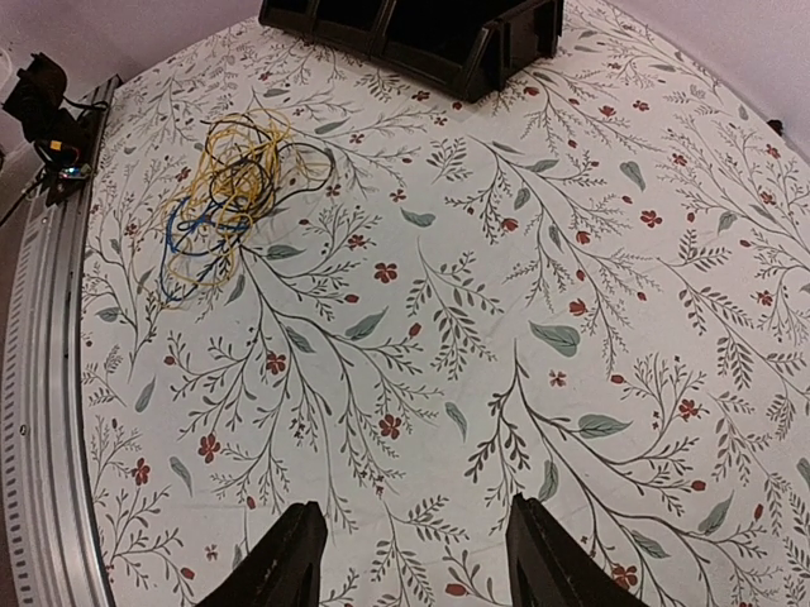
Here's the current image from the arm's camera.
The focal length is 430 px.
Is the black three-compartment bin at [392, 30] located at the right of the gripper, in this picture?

no

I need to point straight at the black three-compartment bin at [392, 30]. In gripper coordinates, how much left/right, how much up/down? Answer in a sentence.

Aligning the claw with the black three-compartment bin at [392, 30] in the end effector's frame takes 0.013 metres to the left and 0.170 metres up.

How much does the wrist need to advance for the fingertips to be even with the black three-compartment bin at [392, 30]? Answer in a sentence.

To be level with the black three-compartment bin at [392, 30], the gripper must still advance 0.377 metres.

